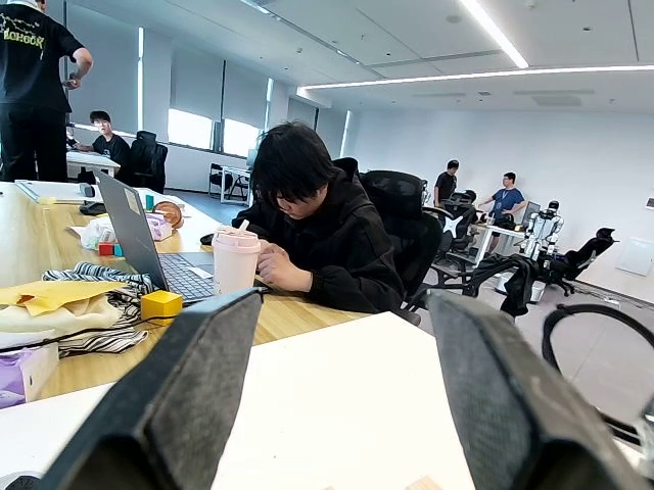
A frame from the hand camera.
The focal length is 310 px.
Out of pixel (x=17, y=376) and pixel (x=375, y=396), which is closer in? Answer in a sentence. Pixel (x=17, y=376) sits closer.
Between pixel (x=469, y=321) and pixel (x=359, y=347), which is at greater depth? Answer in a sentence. Pixel (x=359, y=347) is further away.
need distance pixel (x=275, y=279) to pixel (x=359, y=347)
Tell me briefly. roughly 9.3 in
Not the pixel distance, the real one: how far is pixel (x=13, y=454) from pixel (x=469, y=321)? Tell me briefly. Estimated: 15.9 in.
